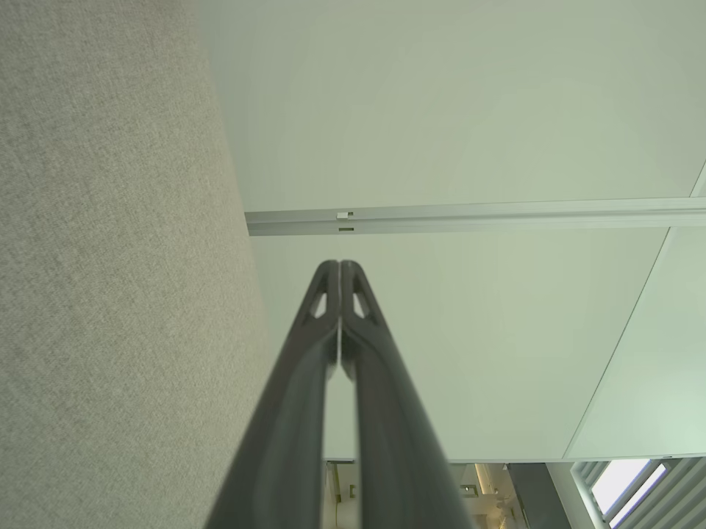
What's the distance to the surface at (644, 385) from the camera position?
A: 1.173 m
B: 0.830 m
Answer:
A
Give the depth of the surface at (56, 65) relative to the camera.
A: 0.159 m
B: 0.049 m
C: 0.107 m
D: 0.072 m
Answer:
A
Camera-to-surface at (188, 495) range?
A: 0.292 m
B: 0.546 m
C: 1.905 m
D: 1.020 m
Answer:
A
Looking at this photo, is the surface at (510, 151) farther from the camera than the surface at (691, 404)?
A: Yes
B: No
Answer:
B
Tell me the distance from the camera to the surface at (201, 228).
A: 0.315 m
B: 0.655 m
Answer:
A
Does the surface at (696, 314) sit beyond the 2 m mark from the camera?
A: No
B: Yes
Answer:
A
What's the straight distance from the surface at (696, 314) over to the surface at (188, 495)?
A: 0.601 m
B: 1.306 m
Answer:
B
